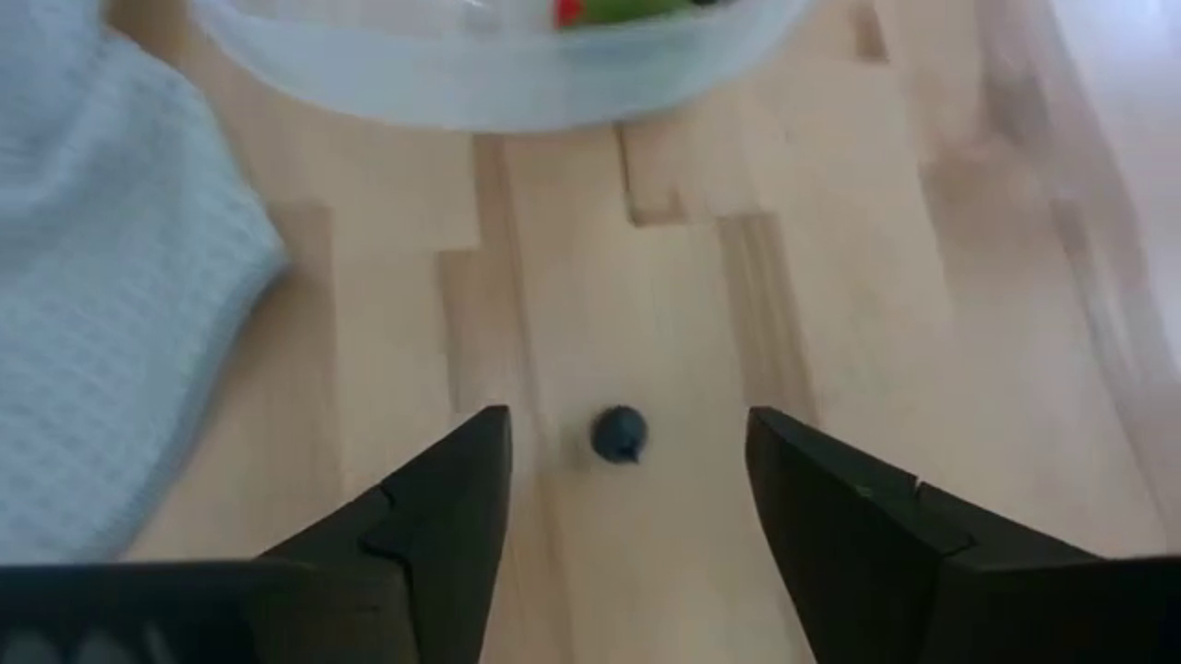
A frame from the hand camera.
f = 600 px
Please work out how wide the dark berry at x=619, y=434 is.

0.016 metres

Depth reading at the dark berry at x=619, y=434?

0.161 metres

